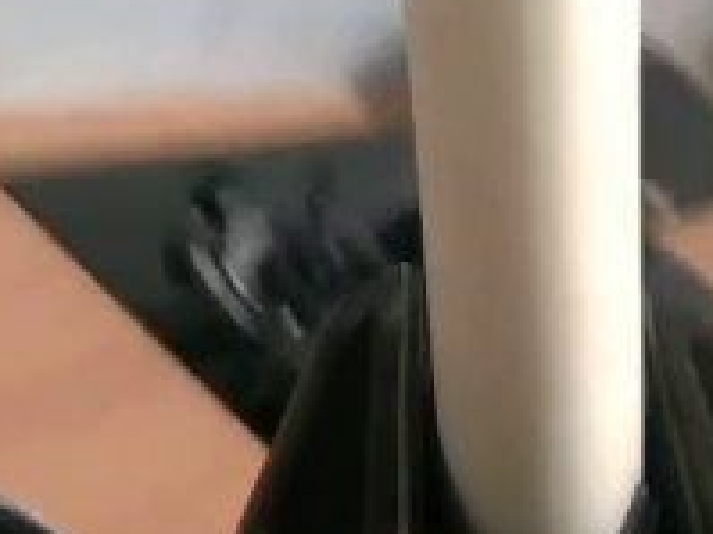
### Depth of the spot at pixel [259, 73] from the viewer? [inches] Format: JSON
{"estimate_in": 38.8}

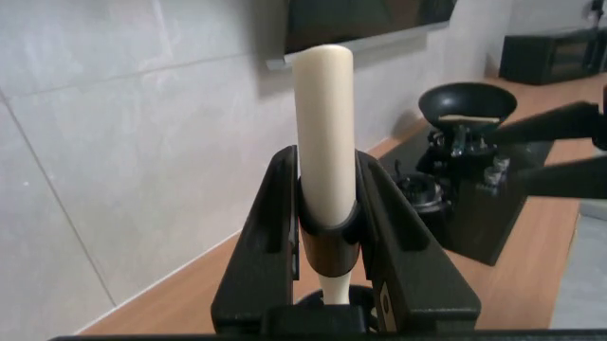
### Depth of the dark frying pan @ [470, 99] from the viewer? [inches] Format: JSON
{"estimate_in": 42.0}

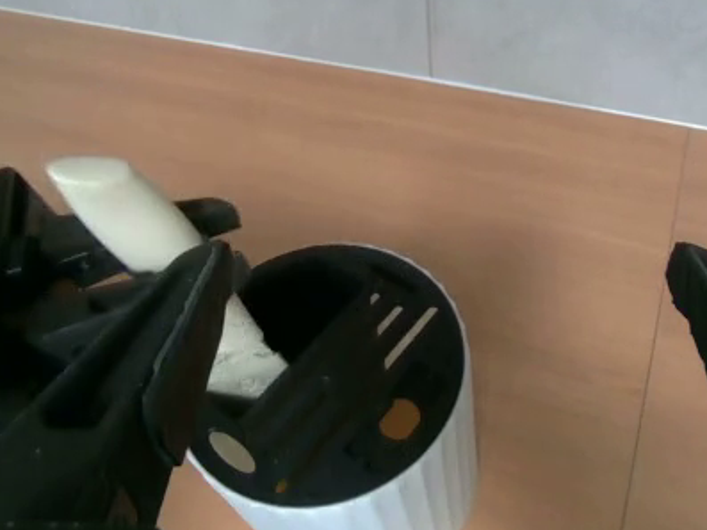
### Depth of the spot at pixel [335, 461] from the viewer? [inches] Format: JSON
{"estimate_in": 10.6}

